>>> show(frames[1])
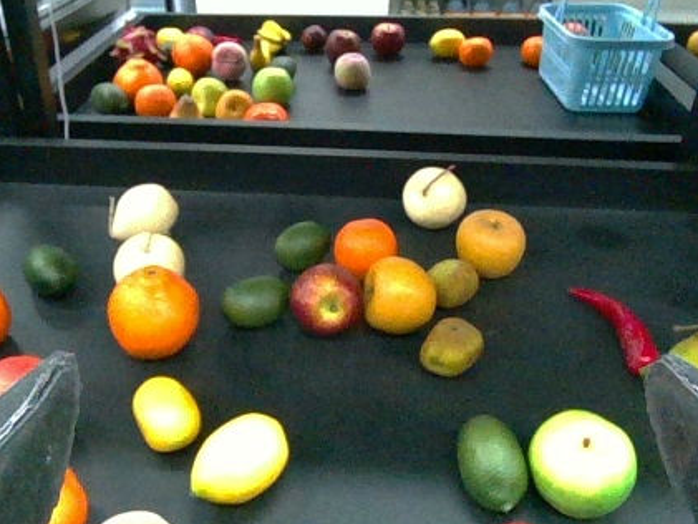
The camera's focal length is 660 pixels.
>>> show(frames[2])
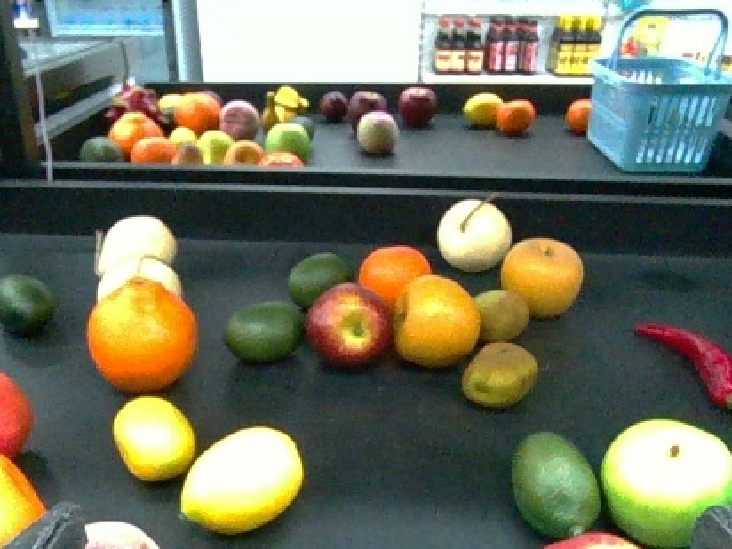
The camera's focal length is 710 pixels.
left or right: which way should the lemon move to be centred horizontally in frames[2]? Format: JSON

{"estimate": "right"}

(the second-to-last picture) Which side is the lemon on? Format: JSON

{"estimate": "left"}

